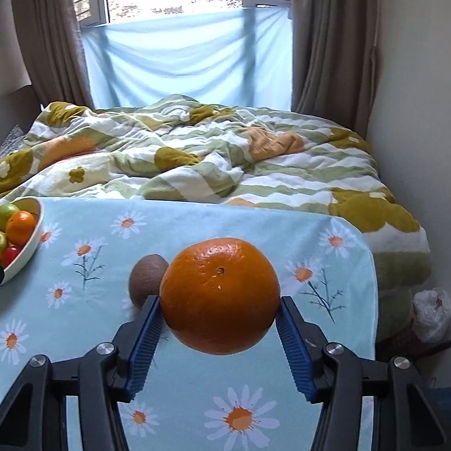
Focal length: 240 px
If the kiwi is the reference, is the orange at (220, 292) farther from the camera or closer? closer
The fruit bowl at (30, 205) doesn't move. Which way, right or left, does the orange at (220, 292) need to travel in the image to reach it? left
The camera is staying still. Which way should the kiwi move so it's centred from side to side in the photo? right
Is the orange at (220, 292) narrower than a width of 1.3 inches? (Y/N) N
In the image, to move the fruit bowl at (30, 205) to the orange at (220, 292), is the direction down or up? down
